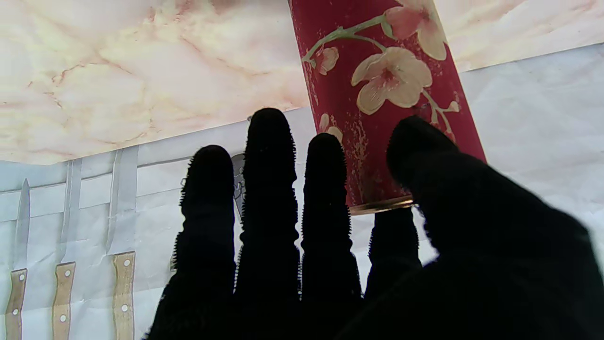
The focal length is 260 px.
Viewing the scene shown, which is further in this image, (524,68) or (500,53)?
(524,68)

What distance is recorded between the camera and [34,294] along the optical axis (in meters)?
0.351

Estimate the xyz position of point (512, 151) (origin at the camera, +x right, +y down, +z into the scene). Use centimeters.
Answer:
(32.5, -2.4, 40.5)

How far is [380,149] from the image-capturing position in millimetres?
126

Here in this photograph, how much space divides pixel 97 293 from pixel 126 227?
0.297 ft

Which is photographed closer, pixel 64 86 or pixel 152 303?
pixel 64 86

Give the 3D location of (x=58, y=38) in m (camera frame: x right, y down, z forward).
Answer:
(-0.187, -0.096, 0.190)

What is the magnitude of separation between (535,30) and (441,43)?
29.3 centimetres

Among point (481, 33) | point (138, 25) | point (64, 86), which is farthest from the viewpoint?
point (481, 33)

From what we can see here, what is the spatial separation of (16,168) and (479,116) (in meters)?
0.770

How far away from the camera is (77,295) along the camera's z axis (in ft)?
1.130

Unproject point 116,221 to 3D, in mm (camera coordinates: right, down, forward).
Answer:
(-274, 79, 367)

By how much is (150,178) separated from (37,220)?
197 millimetres

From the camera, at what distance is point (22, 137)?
0.312 metres

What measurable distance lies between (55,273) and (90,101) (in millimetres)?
268

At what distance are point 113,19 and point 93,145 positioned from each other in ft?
0.863

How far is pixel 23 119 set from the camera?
27.8 cm

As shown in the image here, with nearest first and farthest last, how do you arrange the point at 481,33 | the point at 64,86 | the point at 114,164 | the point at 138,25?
1. the point at 138,25
2. the point at 64,86
3. the point at 481,33
4. the point at 114,164

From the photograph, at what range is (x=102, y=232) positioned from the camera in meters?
0.369

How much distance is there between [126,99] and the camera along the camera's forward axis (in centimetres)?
28.0

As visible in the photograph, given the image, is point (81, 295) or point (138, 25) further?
point (81, 295)

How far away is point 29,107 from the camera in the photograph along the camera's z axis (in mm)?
262

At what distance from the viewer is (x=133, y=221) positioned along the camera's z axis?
36.3cm
